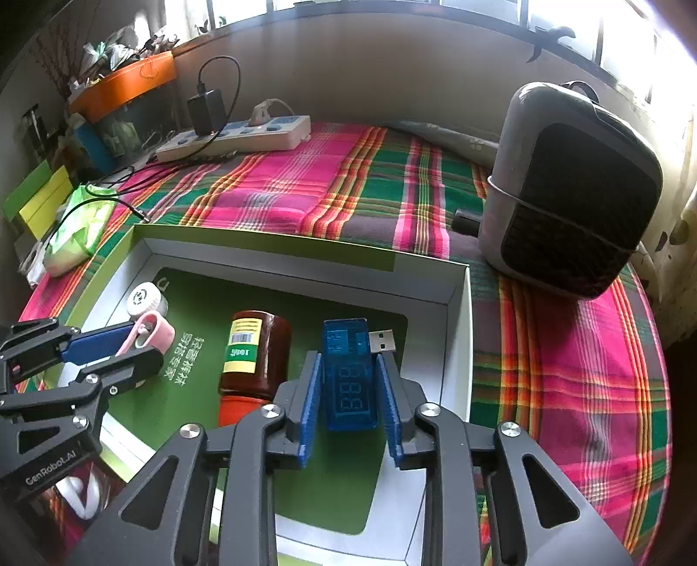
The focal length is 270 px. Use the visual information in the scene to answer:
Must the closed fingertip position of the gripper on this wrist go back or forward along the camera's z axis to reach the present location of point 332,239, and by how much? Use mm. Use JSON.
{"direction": "forward", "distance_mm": 51}

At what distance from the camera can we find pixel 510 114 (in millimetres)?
101

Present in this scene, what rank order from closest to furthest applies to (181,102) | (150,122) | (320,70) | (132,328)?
(132,328)
(320,70)
(150,122)
(181,102)

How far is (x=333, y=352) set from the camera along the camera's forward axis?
0.12 m

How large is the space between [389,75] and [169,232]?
0.38m

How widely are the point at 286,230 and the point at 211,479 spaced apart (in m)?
0.17

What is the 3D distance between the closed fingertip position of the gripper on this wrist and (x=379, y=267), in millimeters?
53

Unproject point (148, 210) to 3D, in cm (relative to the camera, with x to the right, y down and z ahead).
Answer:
(-23.0, -9.6, 23.8)

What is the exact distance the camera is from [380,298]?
152 mm

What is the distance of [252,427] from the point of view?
2.73 inches

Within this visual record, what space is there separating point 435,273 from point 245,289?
11.3cm

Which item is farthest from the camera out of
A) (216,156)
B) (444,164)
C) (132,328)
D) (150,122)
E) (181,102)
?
(181,102)

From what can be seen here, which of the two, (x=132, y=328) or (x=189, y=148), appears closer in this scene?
(x=132, y=328)

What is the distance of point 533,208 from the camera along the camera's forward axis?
0.375ft

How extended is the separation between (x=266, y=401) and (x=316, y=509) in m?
0.06

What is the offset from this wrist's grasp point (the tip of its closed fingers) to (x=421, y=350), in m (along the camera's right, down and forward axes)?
(0.038, -0.006, 0.005)

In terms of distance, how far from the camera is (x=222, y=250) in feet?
0.52

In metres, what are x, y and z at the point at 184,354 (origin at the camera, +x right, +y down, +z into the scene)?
(-0.096, 0.037, 0.134)

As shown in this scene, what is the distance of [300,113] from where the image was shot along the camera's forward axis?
1.283ft

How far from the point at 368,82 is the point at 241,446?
459 mm

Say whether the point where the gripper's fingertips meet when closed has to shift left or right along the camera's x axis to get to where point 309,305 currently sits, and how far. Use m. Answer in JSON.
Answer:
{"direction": "left", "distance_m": 0.022}

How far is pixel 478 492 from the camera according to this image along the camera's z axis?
0.09 m

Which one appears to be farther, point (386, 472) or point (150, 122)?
point (150, 122)

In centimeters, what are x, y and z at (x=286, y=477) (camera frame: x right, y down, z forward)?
(-2.7, 8.4, 9.8)

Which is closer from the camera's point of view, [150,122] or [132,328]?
[132,328]

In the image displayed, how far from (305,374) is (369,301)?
0.07 m

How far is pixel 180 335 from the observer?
0.14 metres
